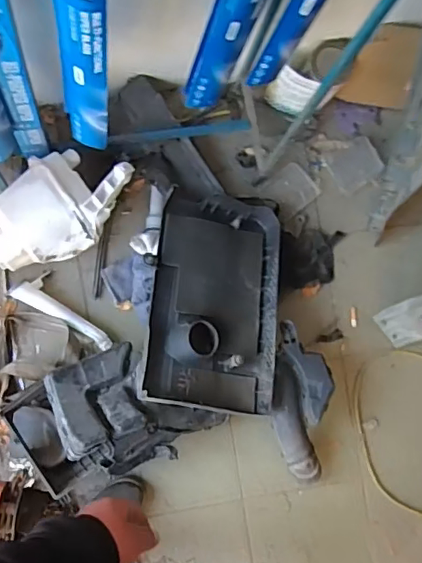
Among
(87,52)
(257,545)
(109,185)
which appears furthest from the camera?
(257,545)

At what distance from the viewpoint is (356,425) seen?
1323 millimetres

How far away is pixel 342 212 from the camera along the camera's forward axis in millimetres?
1391

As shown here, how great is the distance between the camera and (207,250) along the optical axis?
47.47 inches

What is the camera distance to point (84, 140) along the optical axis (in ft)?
3.161

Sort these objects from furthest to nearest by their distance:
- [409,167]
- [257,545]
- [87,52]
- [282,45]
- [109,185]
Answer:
[257,545] > [109,185] > [282,45] > [409,167] > [87,52]

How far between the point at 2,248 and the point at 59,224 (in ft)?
0.523

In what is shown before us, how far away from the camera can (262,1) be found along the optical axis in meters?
0.767

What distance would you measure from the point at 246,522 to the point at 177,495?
7.10 inches

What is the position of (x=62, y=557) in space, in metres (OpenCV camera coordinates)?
(-0.139, 0.261, 0.461)

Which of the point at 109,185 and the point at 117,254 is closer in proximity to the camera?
the point at 109,185

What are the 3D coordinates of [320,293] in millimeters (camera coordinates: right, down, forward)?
(265, 36, 1365)

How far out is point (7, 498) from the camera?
103.7 centimetres

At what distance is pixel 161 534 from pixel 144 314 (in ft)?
1.729

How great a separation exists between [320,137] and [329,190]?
14.5 centimetres

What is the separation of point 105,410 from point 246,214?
552 millimetres

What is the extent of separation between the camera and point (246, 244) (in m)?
1.269

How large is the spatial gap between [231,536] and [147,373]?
0.481 metres

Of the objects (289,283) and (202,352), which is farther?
(289,283)

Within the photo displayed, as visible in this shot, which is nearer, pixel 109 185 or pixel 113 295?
pixel 109 185

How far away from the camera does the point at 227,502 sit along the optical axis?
49.04 inches

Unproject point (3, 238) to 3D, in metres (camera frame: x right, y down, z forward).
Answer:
(-0.458, -0.092, 1.141)

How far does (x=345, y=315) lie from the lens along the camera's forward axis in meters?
1.368
